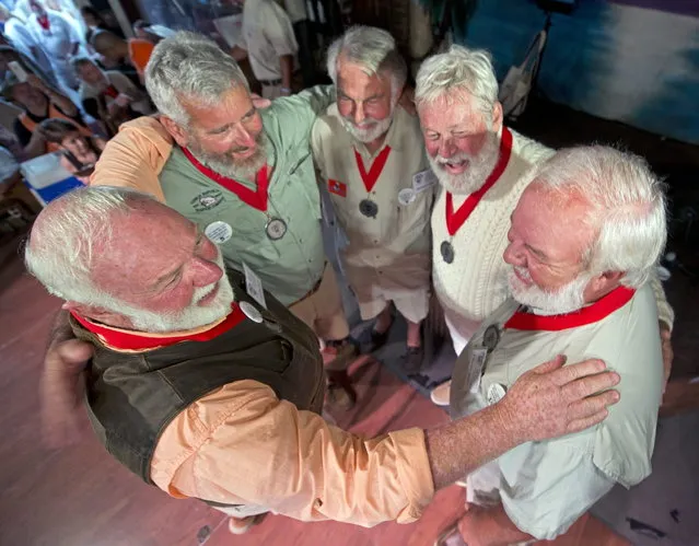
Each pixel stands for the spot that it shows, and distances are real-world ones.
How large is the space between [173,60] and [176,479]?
5.40ft

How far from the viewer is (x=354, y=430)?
2.99 m

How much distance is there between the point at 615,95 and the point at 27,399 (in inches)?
204

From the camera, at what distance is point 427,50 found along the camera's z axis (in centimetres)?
333

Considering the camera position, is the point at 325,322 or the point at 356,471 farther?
the point at 325,322

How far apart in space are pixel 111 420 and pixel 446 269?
1629 millimetres

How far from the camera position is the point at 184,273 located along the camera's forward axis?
1.32 m

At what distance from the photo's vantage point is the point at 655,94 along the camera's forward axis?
9.53 feet

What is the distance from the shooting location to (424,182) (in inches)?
96.0

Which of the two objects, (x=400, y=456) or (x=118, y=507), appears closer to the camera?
(x=400, y=456)

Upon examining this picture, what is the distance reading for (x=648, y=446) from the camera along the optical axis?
1.37 m

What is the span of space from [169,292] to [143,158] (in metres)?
1.02

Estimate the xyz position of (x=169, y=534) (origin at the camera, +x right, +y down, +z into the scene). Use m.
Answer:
(-1.13, 1.63, 2.62)

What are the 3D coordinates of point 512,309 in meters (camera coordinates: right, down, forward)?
(0.68, 0.15, 1.75)

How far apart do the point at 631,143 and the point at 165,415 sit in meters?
3.56

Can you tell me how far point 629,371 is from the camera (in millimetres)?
1292

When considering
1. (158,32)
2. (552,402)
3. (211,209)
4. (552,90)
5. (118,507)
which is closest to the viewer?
(552,402)

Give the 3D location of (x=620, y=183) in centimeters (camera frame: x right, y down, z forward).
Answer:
(80, -26, 123)

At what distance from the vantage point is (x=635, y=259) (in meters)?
1.23

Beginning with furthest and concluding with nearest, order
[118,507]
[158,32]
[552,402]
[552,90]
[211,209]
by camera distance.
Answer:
[158,32] → [552,90] → [118,507] → [211,209] → [552,402]

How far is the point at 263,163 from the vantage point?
2.12m

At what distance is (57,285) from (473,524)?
6.66 feet

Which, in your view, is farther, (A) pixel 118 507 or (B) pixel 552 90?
(B) pixel 552 90
